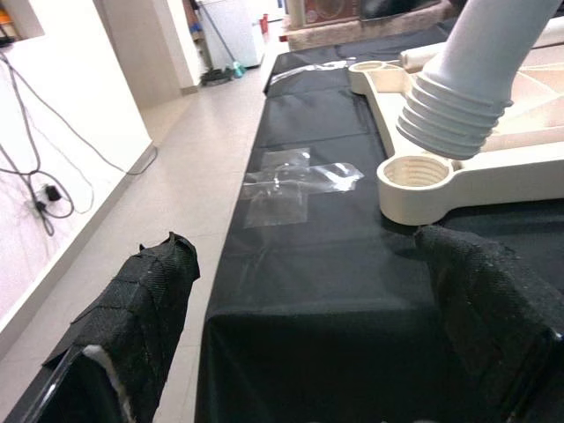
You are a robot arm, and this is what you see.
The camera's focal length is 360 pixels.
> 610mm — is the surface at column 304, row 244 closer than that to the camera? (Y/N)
Y
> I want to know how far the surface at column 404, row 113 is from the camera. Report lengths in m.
About 0.210m from the camera.
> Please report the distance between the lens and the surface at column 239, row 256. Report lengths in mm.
It's about 283mm away.
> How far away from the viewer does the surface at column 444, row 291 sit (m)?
Roughly 0.089m from the viewpoint.
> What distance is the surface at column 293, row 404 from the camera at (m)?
That's 0.246m.
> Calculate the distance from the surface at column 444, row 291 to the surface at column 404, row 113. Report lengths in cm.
Roughly 14.6cm in a straight line.
